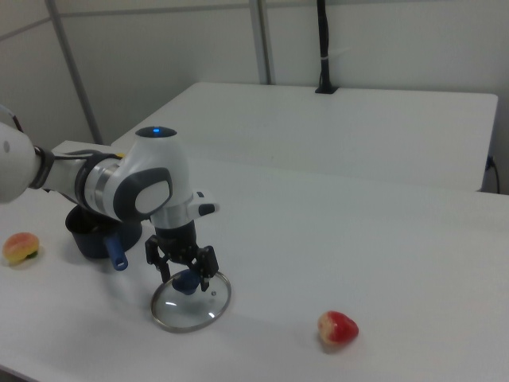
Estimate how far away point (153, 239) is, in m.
0.963
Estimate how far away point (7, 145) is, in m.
0.572
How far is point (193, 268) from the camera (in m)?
0.933
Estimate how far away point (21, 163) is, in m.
0.586
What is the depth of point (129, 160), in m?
0.771
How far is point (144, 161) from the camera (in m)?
0.775
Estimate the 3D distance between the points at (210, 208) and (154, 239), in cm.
15.2
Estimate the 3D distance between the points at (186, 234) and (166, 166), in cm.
15.3
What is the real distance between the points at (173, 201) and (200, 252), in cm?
13.0
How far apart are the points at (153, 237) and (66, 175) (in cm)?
24.0
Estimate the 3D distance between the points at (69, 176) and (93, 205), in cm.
6.4
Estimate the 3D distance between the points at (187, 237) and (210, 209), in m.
0.068
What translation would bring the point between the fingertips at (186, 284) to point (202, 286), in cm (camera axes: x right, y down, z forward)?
3.6, -0.3, -3.4
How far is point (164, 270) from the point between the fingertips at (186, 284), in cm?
5.4
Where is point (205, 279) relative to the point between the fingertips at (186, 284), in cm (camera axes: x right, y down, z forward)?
4.4, -1.7, -4.2
